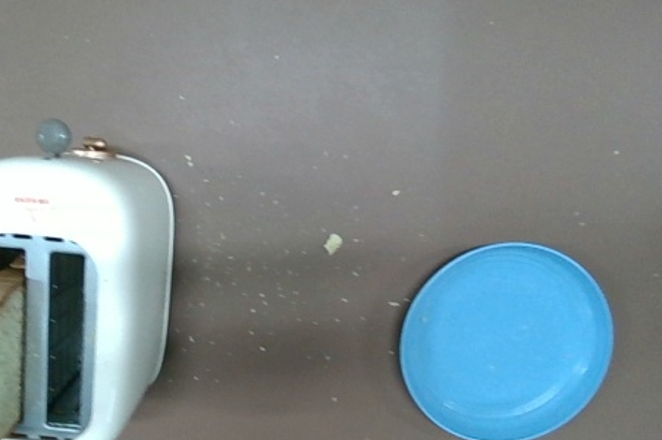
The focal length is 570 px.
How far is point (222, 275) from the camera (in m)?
0.548
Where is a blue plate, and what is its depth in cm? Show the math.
Location: (507, 342)
Edges: (399, 343), (612, 343)
Apparent size = 612 - 399 = 213 px
Actual size ≈ 19.9 cm
Depth = focal length · actual size / apparent size = 570 · 19.9 / 213 = 53.3 cm
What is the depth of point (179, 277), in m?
0.549
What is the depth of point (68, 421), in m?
0.417
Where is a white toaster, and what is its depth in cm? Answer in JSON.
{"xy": [126, 267], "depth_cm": 39.2}
